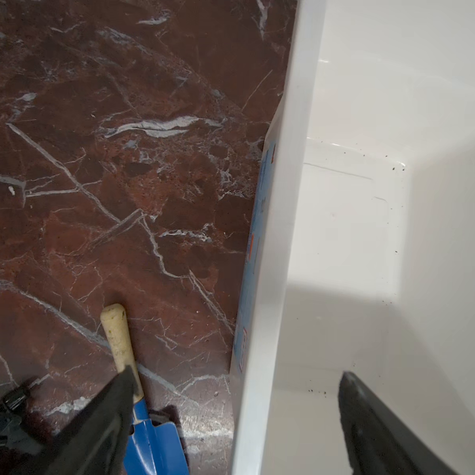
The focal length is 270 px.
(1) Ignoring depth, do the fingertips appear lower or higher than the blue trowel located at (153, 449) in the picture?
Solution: higher
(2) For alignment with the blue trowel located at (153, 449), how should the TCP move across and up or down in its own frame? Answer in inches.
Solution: 3.1 inches to the left and 8.3 inches down
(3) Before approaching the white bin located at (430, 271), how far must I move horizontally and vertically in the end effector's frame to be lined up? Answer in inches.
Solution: 8.2 inches to the right and 2.7 inches down
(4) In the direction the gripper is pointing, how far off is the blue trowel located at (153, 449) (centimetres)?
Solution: 8.8 centimetres
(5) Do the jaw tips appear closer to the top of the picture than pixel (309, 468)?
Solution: yes
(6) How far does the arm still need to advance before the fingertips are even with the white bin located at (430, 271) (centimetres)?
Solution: 17.1 centimetres
